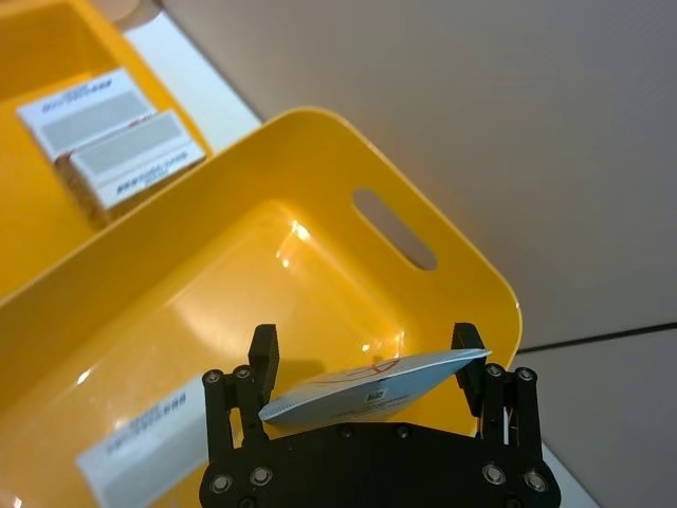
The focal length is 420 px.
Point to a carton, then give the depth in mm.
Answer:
(139, 456), 183 mm

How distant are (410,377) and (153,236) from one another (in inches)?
6.69

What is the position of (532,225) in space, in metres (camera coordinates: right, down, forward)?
(0.113, -0.016, 0.244)

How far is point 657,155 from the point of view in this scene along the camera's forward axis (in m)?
0.18

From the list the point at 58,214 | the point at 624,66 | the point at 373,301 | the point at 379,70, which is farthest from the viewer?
the point at 373,301

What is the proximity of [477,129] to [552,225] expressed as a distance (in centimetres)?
6.9

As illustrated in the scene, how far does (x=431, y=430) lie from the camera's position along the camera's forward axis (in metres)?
0.12

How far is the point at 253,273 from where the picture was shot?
0.33m

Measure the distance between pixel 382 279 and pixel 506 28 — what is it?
20.3cm

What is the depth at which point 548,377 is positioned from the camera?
314 mm

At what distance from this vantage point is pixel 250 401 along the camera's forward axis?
0.14m

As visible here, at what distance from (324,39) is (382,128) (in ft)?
0.23

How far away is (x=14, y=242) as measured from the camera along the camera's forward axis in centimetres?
28.1

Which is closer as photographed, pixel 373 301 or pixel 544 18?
pixel 544 18

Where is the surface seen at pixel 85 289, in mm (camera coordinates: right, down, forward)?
(-134, 19, 217)

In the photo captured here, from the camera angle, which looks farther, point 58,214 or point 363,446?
point 58,214

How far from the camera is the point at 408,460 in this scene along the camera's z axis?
0.11 m

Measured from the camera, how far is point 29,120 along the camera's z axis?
213mm
